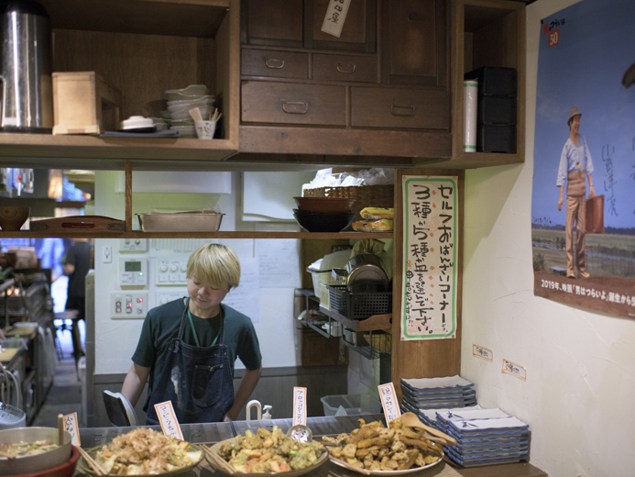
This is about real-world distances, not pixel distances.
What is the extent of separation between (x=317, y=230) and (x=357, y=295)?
346 mm

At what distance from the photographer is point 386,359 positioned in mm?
2664

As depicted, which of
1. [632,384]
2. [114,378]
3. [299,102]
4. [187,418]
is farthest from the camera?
[114,378]

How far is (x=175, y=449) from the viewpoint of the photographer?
1.96 meters

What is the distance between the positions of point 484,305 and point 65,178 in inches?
259

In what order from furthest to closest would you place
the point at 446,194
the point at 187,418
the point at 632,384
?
the point at 187,418
the point at 446,194
the point at 632,384

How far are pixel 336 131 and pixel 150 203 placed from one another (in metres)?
1.49

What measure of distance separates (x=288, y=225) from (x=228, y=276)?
1.11m

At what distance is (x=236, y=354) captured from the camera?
3.18m

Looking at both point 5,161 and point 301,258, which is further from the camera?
point 301,258

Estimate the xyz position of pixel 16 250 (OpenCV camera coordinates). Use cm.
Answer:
(-375, 15, 734)

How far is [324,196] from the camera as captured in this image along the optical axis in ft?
8.31

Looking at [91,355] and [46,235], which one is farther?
[91,355]

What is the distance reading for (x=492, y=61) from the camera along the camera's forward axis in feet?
7.62

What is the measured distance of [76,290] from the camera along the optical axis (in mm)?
7696

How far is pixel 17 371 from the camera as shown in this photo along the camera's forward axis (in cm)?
495

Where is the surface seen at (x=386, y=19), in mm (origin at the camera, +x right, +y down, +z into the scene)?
(246, -782, 2065)

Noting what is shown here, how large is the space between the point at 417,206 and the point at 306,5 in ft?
3.05

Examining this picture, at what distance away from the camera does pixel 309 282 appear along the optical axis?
167 inches

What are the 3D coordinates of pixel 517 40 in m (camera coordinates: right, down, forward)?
(0.75, -0.74, 2.14)

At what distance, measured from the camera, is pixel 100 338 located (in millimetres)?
4031

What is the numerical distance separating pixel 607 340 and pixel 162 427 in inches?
61.7

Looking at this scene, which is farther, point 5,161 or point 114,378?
point 114,378
